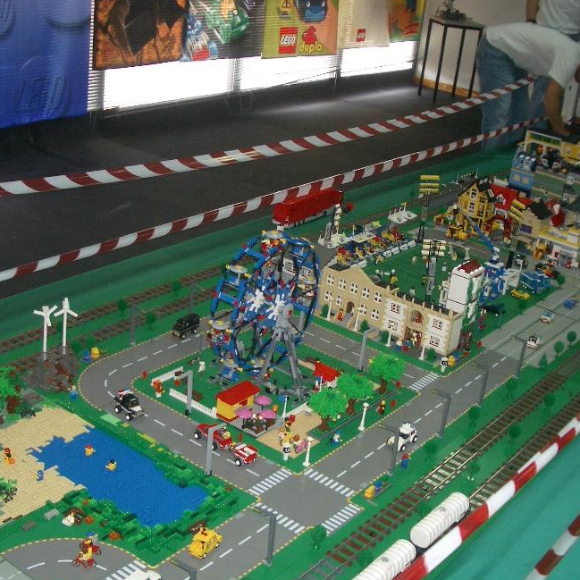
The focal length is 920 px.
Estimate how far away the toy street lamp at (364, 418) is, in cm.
263.6
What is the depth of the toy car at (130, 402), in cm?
246.4
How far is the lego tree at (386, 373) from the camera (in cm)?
283.6
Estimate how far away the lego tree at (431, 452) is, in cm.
250.9
